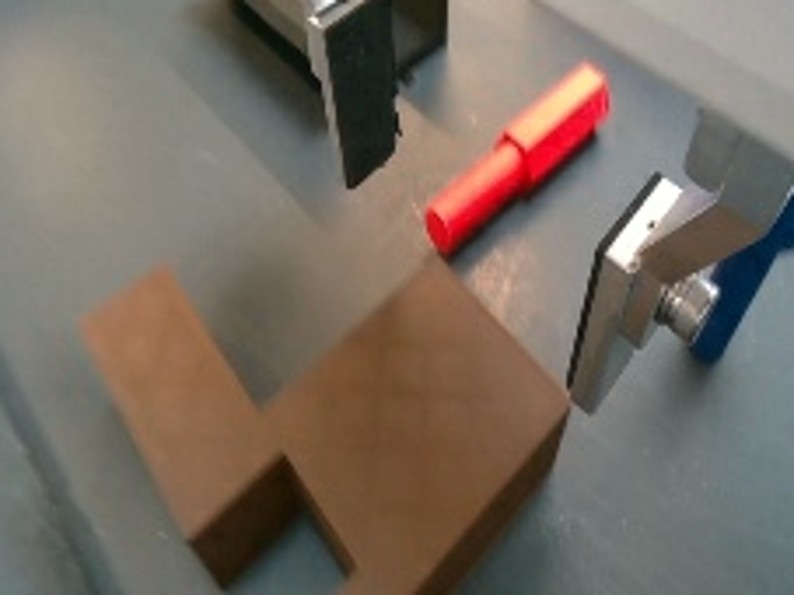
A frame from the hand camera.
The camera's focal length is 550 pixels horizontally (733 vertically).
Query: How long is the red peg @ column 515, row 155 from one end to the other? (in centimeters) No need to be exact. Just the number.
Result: 10
